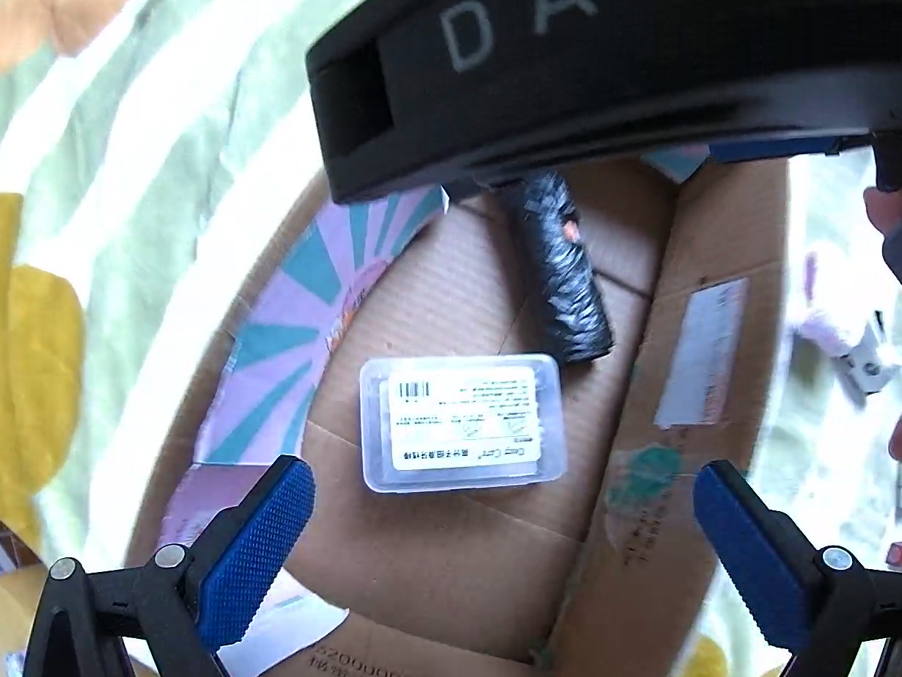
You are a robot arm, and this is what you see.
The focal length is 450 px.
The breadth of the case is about 55 millimeters.
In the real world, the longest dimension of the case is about 87 millimeters.
